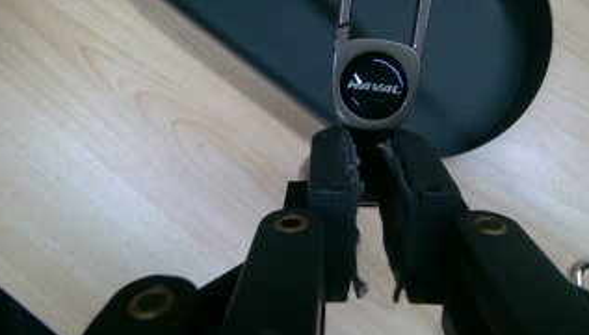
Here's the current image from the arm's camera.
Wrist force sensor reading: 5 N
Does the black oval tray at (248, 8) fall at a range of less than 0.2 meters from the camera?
No.

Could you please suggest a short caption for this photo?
Gripper at a HAVAL keychain

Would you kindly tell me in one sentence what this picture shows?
A black robotic gripper is positioned at a metal keychain marked HAVAL, with a dark tray on a light wood-grain surface behind it.

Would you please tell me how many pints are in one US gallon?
8 pints

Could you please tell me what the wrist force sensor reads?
5 N

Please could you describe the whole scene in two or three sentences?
A black gripper with worn, frayed pads on its jaws reaches up from the bottom of the view towards a silver keychain with a round black HAVAL emblem. Behind the keychain is a dark tray with a rounded corner, resting on a pale wood-grain surface. Part of a small shiny metal object can be seen at the right edge.

